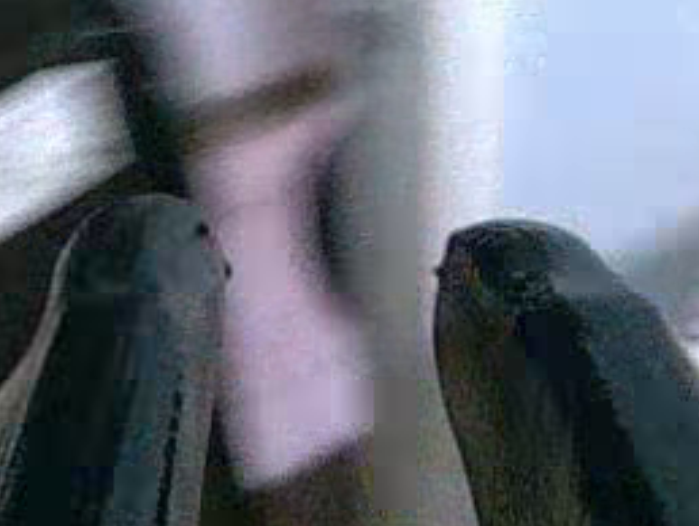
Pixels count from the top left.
- depth of pixel [491, 207] relative to pixel [44, 367], how much more
Use cm.
= 32.7
- Find how much deeper pixel [537, 101] is than pixel [581, 456] in this image. Use cm.
= 27.2
- How far into the scene is pixel [82, 269], counting from the camera? Use cm.
= 8.4
- Looking at this photo, what's the depth of pixel [109, 440]? Use cm.
= 6.6
